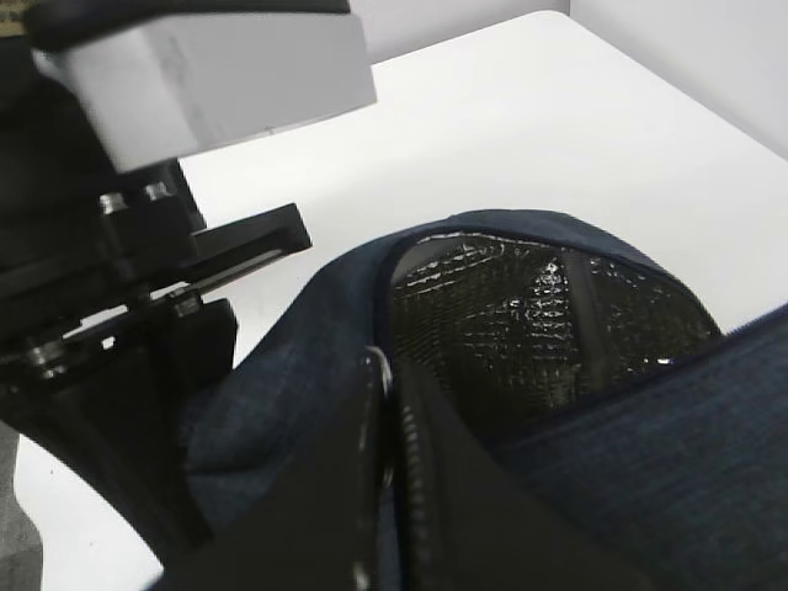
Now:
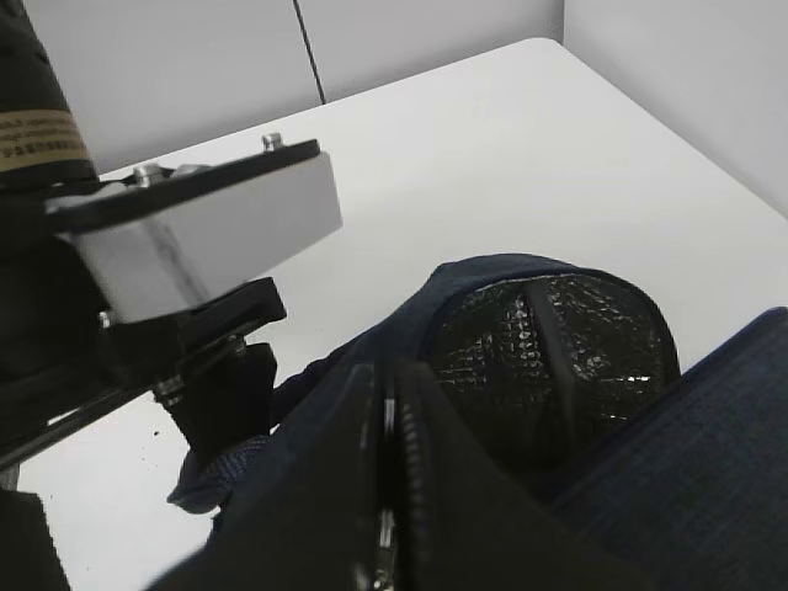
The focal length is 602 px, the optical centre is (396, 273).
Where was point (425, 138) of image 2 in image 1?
[431, 110]
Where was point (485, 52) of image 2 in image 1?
[490, 26]
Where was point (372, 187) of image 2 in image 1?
[378, 159]
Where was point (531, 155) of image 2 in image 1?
[541, 123]
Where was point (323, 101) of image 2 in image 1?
hidden
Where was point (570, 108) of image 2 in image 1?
[580, 77]
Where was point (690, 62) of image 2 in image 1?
[704, 22]
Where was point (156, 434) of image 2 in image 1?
hidden
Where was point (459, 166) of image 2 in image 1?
[467, 136]
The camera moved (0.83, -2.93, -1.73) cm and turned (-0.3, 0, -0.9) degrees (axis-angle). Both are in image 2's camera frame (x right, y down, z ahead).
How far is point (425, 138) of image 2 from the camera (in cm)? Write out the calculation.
Match in image 1: (431, 110)
Lens distortion: small
Without the rotation = (431, 110) rotated by (0.3, 0, 0.9) degrees = (434, 107)
Disparity in y = 107 - 138 = -31 px
Pixels from centre = 107 - 273 = -166 px
Depth = (focal length · move down - pixels from centre · move ahead) / disparity = (602 · (-2.93) - (-166) · (-1.73)) / (-31) = (-1763.86 - 287.18) / (-31) = -2051.04 / (-31) = 66.2 cm
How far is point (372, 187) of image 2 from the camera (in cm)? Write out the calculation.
Match in image 1: (378, 159)
Lens distortion: small
Without the rotation = (378, 159) rotated by (0.3, 0, 0.9) degrees = (380, 155)
Disparity in y = 155 - 187 = -32 px
Pixels from centre = 155 - 273 = -118 px
Depth = (focal length · move down - pixels from centre · move ahead) / disparity = (602 · (-2.93) - (-118) · (-1.73)) / (-32) = (-1763.86 - 204.14) / (-32) = -1968 / (-32) = 61.5 cm
